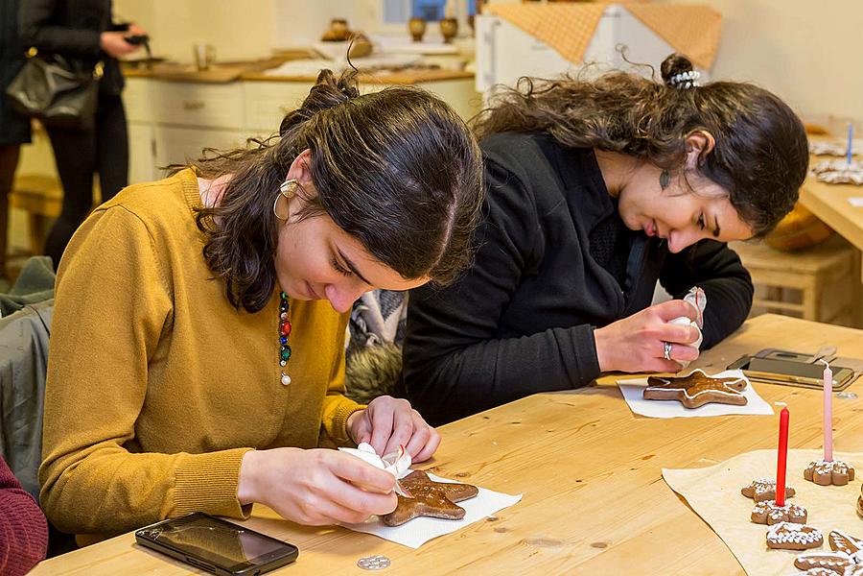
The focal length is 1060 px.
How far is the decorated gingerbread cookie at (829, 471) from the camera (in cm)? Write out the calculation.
Opposite edges: (803, 472), (854, 472)
Actual span ≈ 6.0 cm
Span in pixels = 854 − 803 = 51 px
Depth = focal length × actual span ÷ span in pixels = 1060 × 6.0 ÷ 51 = 124.7 cm
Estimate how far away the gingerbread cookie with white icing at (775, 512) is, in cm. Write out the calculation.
Opposite edges: (751, 513), (807, 512)
Actual span ≈ 6.0 cm
Span in pixels = √((807 − 751)² + (513 − 512)²) = 56 px
Depth = focal length × actual span ÷ span in pixels = 1060 × 6.0 ÷ 56 = 113.6 cm
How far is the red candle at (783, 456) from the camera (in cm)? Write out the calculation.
Opposite edges: (783, 406), (780, 506)
Actual span ≈ 10.7 cm
Span in pixels = √((783 − 780)² + (506 − 406)²) = 100 px
Depth = focal length × actual span ÷ span in pixels = 1060 × 10.7 ÷ 100 = 113.4 cm
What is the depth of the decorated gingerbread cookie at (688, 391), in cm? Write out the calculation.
Opposite edges: (643, 389), (746, 388)
Actual span ≈ 15.1 cm
Span in pixels = √((746 − 643)² + (389 − 388)²) = 103 px
Depth = focal length × actual span ÷ span in pixels = 1060 × 15.1 ÷ 103 = 155.4 cm
